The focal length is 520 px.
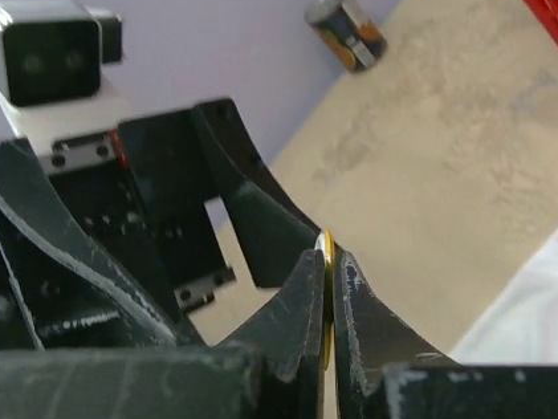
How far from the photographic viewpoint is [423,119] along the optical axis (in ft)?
2.00

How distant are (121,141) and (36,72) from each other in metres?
0.04

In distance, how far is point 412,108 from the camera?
63.7 cm

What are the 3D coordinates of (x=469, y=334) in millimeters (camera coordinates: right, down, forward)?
(155, 102, 412)

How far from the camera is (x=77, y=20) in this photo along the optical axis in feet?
0.77

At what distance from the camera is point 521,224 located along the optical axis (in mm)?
437

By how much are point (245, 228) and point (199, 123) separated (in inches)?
2.26

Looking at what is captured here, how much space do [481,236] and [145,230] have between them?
1.058 ft

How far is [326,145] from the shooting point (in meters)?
0.73

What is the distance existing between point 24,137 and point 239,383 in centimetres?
21.5

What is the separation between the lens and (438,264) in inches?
18.78

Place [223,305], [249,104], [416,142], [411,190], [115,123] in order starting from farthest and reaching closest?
1. [249,104]
2. [223,305]
3. [416,142]
4. [411,190]
5. [115,123]

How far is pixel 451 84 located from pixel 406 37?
0.541ft

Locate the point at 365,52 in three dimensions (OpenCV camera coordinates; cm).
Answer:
(12.5, -22.7, 74.1)

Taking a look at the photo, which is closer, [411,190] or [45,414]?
[45,414]

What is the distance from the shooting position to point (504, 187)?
1.548 feet

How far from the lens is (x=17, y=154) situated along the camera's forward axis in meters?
0.21

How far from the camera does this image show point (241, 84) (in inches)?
30.55

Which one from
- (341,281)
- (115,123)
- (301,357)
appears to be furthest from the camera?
(115,123)

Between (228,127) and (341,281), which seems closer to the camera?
(341,281)

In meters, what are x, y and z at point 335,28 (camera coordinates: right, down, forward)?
(0.080, -0.252, 0.716)

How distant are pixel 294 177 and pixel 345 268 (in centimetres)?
61.5

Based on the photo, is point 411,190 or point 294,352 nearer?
point 294,352
